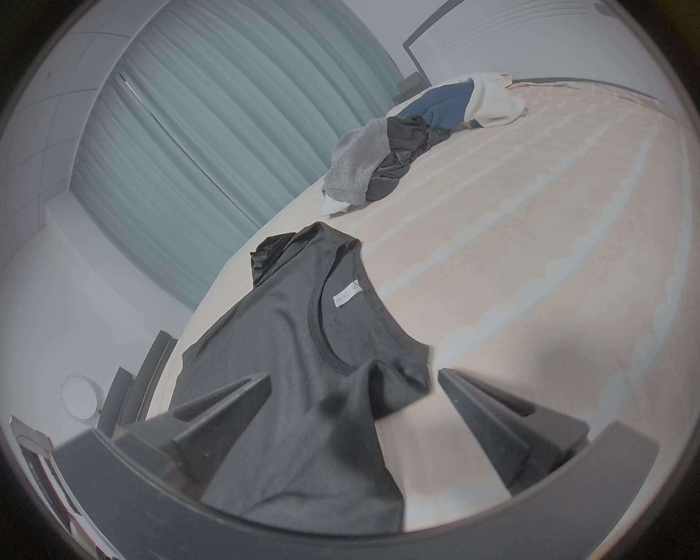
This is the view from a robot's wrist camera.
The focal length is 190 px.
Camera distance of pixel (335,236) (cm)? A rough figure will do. 26
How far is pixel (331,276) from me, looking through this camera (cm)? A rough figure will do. 23
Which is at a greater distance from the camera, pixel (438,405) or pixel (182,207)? pixel (182,207)
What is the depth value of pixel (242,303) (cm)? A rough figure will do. 36
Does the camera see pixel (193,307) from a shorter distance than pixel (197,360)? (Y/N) N
